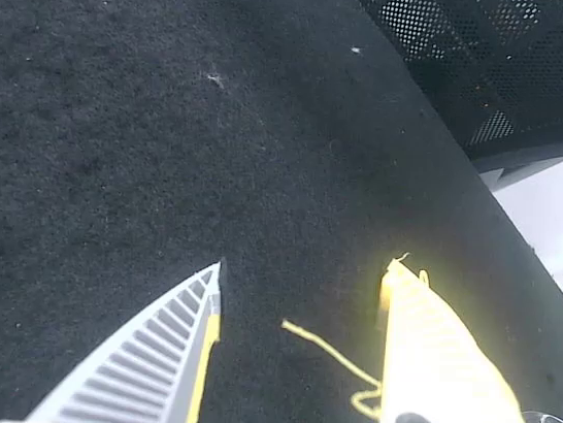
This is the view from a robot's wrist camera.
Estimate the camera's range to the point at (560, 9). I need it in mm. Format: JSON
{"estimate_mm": 363}
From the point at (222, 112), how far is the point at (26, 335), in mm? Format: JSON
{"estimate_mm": 145}
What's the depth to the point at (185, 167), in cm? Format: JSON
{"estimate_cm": 22.3}
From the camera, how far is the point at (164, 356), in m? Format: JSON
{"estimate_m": 0.094}
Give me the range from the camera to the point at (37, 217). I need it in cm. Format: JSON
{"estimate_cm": 17.5}
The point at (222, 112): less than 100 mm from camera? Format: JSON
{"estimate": false}
